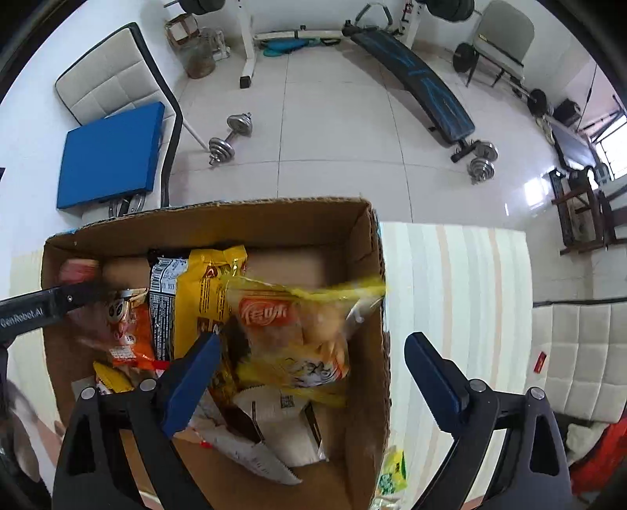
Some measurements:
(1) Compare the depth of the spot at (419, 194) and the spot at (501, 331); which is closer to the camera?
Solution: the spot at (501, 331)
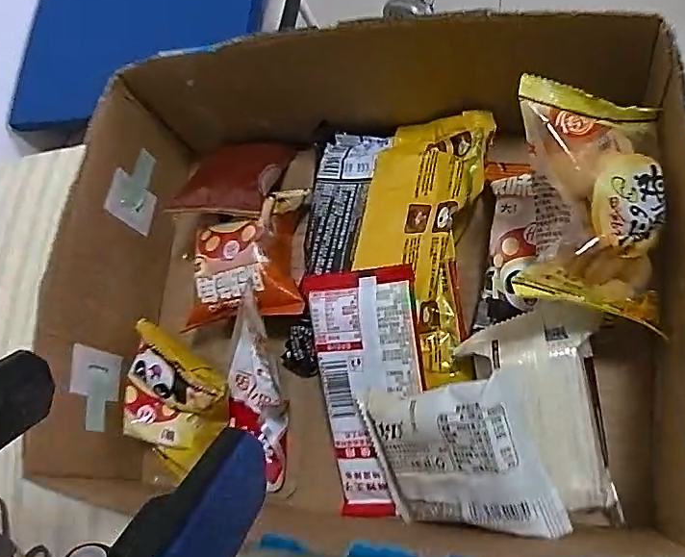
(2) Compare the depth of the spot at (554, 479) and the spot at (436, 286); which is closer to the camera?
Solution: the spot at (554, 479)
